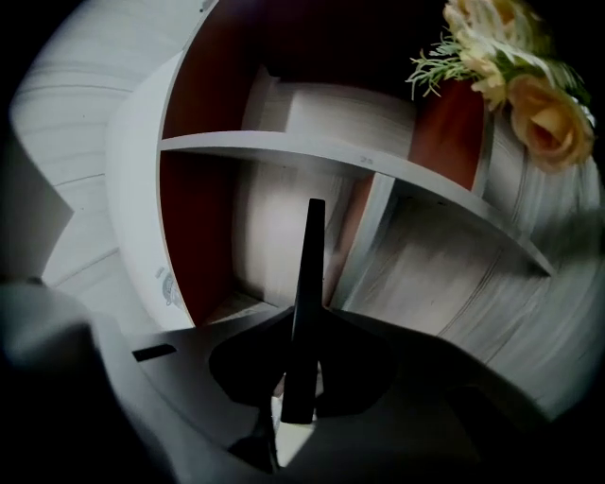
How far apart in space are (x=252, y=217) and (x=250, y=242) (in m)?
0.05

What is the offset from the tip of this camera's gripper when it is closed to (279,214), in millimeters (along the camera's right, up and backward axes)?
(-38, 95, -127)

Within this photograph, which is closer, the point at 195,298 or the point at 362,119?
the point at 362,119

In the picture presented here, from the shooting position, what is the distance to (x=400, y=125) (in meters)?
0.14

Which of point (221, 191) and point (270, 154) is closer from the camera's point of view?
point (270, 154)

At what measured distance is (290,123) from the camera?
0.18 m

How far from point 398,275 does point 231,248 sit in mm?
328

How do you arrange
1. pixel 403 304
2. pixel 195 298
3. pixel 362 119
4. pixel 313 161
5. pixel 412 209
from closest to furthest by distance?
pixel 313 161, pixel 362 119, pixel 412 209, pixel 195 298, pixel 403 304

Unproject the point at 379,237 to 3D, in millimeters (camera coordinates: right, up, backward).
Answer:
(110, 3, -201)

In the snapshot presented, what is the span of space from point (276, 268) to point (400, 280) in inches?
9.04

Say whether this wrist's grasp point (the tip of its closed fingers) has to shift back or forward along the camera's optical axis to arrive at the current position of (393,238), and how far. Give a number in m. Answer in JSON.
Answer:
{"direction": "forward", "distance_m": 0.092}

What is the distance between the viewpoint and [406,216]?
0.18 m

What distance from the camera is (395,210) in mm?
186

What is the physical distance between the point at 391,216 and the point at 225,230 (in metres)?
0.29

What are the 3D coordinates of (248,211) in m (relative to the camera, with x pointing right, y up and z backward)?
(-0.105, 0.051, -0.245)

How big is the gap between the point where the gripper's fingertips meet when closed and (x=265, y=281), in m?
0.21

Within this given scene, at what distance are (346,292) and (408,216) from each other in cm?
16.7

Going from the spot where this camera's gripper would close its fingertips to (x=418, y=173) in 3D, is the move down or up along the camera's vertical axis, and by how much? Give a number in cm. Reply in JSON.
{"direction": "up", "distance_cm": 8.9}

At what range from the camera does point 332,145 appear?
0.221ft

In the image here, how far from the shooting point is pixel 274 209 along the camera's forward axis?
232 millimetres

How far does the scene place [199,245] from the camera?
7.79 inches

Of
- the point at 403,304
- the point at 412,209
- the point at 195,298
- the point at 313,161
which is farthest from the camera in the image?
the point at 403,304

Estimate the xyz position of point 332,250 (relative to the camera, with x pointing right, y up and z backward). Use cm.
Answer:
(4.2, -1.9, -23.0)

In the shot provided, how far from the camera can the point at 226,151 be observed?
114 millimetres

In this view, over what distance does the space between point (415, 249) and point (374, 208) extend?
0.18 meters

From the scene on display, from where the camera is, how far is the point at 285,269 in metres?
0.27
